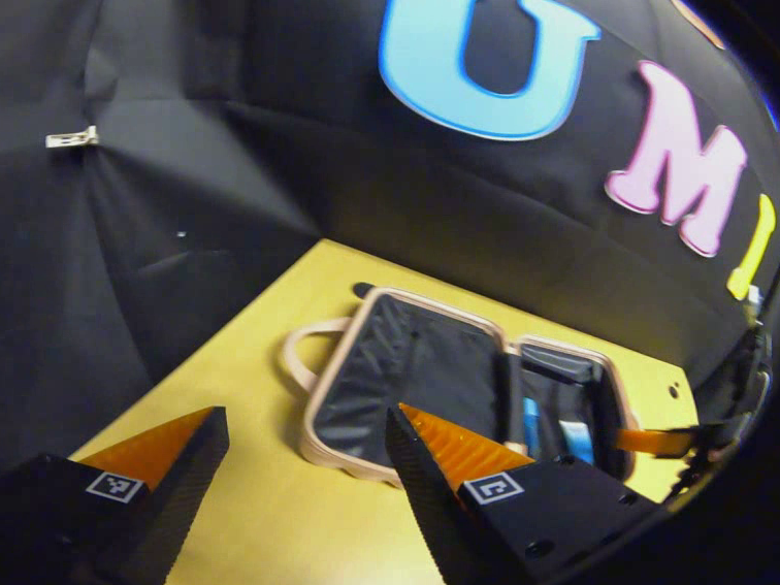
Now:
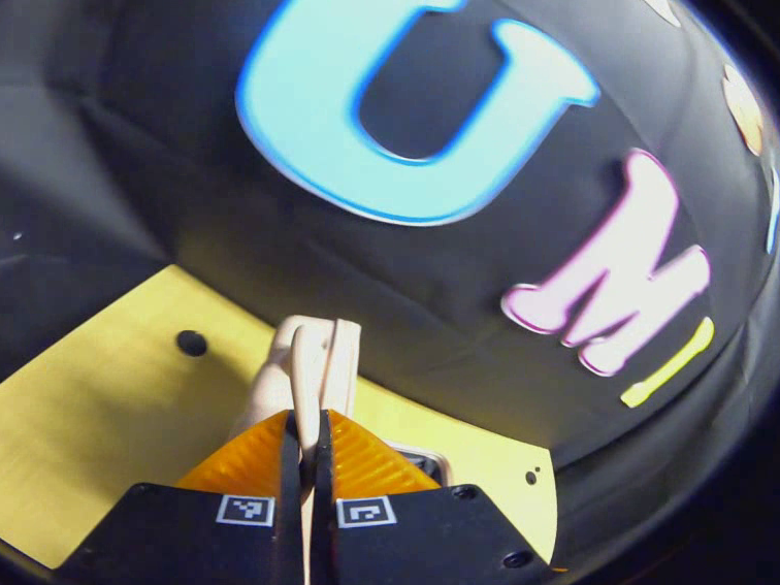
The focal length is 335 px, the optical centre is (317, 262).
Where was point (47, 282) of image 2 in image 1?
[215, 271]
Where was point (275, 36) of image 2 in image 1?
[387, 29]
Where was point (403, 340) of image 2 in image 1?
[543, 245]
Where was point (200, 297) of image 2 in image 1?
[357, 260]
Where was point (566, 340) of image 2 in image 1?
[666, 219]
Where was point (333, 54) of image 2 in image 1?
[432, 35]
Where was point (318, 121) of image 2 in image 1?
[441, 80]
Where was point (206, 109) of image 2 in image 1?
[352, 89]
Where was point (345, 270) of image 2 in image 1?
[490, 191]
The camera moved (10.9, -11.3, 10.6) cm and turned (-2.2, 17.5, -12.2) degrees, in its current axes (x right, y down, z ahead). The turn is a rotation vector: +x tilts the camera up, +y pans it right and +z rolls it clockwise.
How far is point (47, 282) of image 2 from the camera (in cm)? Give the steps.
Match in image 1: (215, 271)
Lens distortion: too large to triangulate
Estimated depth: about 49.0 cm
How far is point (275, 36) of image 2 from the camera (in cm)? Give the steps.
Match in image 1: (387, 29)
Lens distortion: too large to triangulate
Estimated depth: about 26.0 cm
